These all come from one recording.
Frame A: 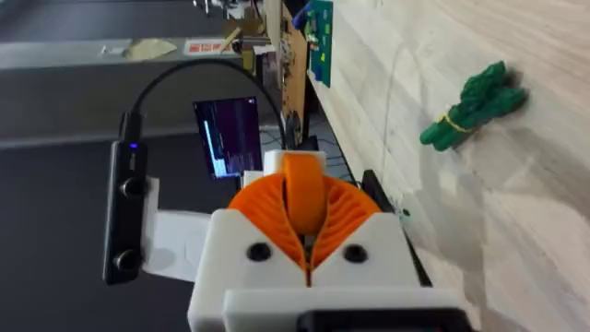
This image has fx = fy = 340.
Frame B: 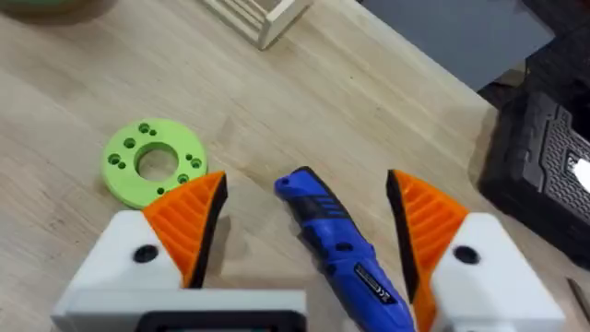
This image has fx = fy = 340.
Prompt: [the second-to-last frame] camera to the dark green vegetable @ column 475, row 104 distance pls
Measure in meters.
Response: Around 0.24 metres

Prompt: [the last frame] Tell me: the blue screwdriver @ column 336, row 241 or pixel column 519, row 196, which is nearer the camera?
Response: The blue screwdriver @ column 336, row 241

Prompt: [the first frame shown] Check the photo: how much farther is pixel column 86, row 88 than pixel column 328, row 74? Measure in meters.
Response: Around 2.60 metres

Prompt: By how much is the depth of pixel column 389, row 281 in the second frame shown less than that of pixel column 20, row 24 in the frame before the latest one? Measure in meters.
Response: 3.55 metres

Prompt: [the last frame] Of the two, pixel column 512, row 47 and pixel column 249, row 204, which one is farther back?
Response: Pixel column 512, row 47

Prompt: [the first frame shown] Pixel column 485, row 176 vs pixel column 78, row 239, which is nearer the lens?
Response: Pixel column 485, row 176

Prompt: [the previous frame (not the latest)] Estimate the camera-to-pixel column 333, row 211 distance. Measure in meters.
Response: Around 0.13 metres

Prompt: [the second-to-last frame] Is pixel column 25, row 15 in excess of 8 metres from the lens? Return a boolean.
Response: False

